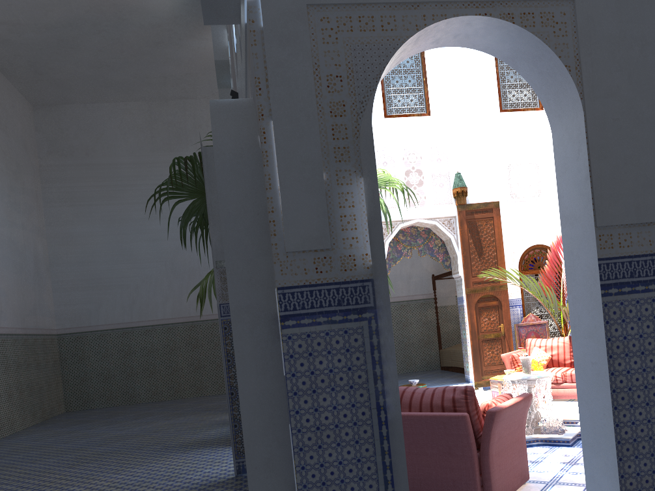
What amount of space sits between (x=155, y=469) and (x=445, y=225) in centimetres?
506

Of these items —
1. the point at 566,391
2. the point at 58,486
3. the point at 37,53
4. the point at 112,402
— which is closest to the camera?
the point at 58,486

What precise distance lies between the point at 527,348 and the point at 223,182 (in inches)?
229

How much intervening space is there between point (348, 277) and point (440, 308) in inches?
355

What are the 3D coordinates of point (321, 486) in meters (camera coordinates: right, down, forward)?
(-0.02, 0.74, 1.67)

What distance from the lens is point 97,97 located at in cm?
1003

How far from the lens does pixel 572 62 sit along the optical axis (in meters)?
2.01

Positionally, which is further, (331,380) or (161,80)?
(161,80)

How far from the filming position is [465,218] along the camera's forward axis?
7.81 meters

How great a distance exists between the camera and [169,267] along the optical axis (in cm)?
996

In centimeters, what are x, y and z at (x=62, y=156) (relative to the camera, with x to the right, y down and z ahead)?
(-449, -148, 1001)

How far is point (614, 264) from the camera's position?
6.31ft

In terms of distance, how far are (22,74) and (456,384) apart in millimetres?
7826

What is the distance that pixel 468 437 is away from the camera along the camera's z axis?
2824mm

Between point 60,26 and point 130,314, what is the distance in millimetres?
4382

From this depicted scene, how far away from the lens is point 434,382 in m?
8.24

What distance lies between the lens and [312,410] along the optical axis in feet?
5.61

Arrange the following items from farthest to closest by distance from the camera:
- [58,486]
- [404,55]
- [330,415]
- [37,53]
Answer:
1. [37,53]
2. [58,486]
3. [404,55]
4. [330,415]

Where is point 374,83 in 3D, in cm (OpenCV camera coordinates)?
(15, -50, 190)

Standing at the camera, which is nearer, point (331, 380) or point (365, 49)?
point (331, 380)

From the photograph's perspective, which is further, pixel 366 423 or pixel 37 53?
pixel 37 53

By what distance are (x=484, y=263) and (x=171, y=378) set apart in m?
5.58

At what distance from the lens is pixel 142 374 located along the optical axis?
31.5 ft
